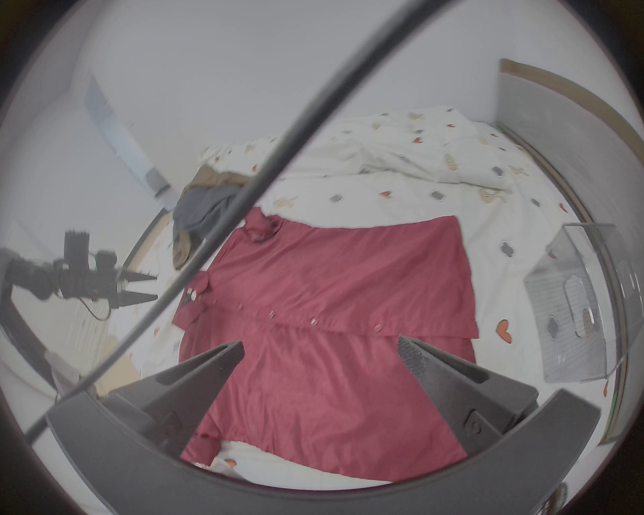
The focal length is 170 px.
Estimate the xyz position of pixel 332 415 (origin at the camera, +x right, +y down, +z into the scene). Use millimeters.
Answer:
(17, 232, 202)

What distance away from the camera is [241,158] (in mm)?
859

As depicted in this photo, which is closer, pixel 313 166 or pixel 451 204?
pixel 451 204

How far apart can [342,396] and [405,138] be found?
73.8 cm

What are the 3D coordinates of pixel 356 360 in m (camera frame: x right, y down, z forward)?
(0.054, 0.160, 0.245)

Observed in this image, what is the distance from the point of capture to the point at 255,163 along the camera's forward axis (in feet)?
2.662

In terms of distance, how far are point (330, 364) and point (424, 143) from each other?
65.0 centimetres

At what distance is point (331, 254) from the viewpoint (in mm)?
376

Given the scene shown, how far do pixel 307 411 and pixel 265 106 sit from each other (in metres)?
1.330

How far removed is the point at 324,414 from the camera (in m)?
0.206

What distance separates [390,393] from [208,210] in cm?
67.0

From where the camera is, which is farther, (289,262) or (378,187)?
(378,187)

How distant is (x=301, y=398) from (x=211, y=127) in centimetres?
159.5

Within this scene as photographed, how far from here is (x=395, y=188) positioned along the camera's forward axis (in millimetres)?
452

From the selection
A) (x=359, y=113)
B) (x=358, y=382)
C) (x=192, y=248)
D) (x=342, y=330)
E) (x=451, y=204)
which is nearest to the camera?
(x=358, y=382)

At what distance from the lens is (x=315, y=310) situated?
0.303 meters

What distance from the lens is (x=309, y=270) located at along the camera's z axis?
36.2 cm

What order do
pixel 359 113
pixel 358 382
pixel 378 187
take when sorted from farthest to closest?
pixel 359 113 → pixel 378 187 → pixel 358 382

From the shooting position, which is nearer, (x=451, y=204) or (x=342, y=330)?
(x=342, y=330)

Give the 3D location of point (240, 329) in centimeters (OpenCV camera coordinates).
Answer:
(-17.0, 14.9, 33.0)

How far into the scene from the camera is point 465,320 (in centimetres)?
21.2

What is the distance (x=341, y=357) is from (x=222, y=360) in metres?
0.229

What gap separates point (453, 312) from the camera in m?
0.225
